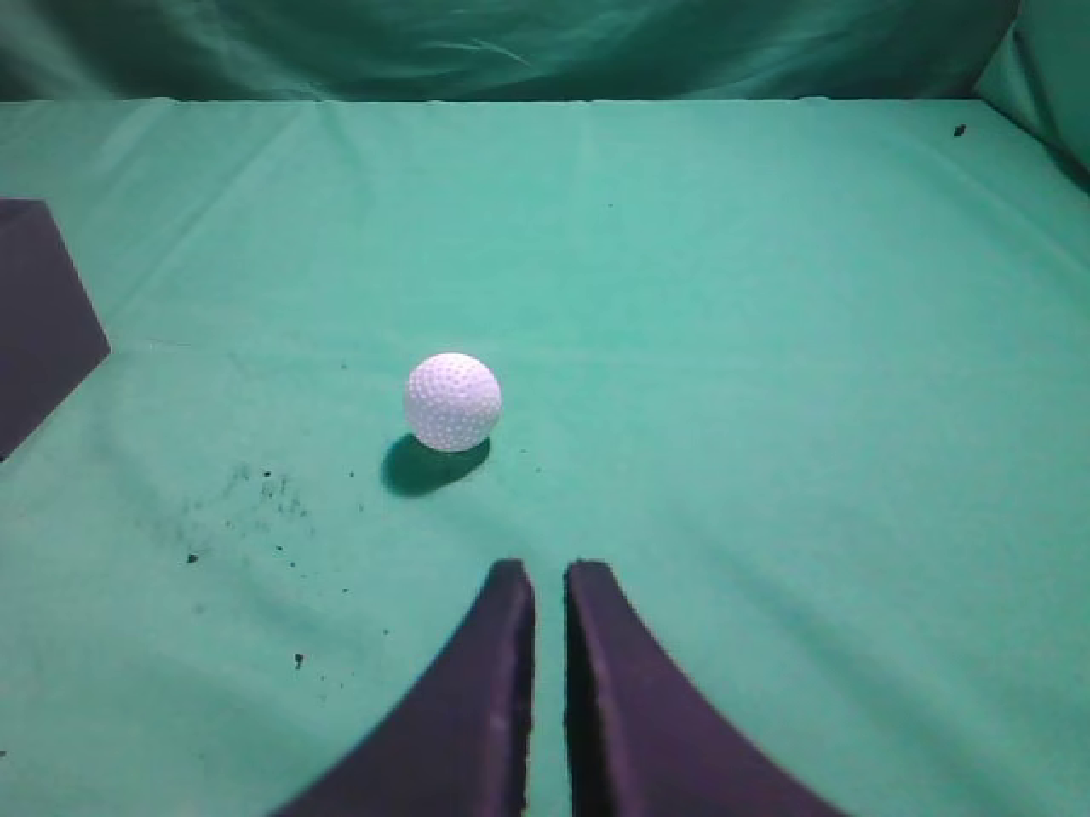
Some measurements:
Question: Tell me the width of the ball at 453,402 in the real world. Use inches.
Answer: 1.5 in

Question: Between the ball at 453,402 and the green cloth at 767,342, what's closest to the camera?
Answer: the ball

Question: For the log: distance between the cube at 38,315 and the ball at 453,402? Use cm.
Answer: 19.3 cm

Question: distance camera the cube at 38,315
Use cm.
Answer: 36.3 cm

